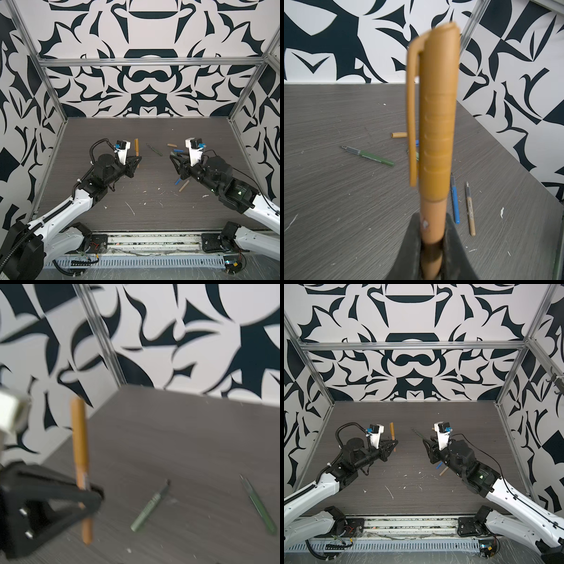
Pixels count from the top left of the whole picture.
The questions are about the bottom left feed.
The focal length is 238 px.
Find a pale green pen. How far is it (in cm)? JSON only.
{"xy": [149, 509], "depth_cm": 47.7}
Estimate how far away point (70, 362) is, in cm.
77.3
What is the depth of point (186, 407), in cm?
69.4
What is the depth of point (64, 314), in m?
0.73
